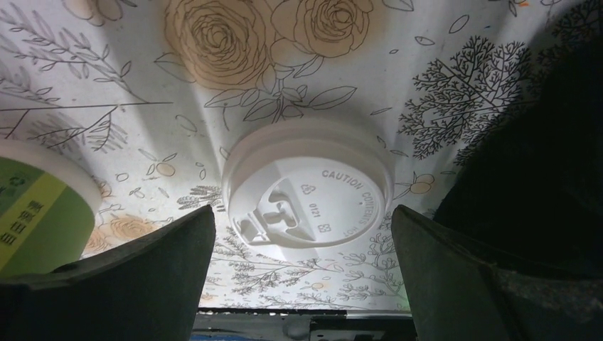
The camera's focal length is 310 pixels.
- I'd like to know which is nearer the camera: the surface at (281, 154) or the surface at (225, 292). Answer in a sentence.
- The nearer one is the surface at (281, 154).
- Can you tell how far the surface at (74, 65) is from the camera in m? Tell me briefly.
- About 0.119m.
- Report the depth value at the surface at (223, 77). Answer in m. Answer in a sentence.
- The surface at (223, 77) sits about 0.123m away.
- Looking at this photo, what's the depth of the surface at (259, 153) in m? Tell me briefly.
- Looks like 0.137m.
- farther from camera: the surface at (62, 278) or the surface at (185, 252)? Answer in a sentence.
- I'd go with the surface at (185, 252).
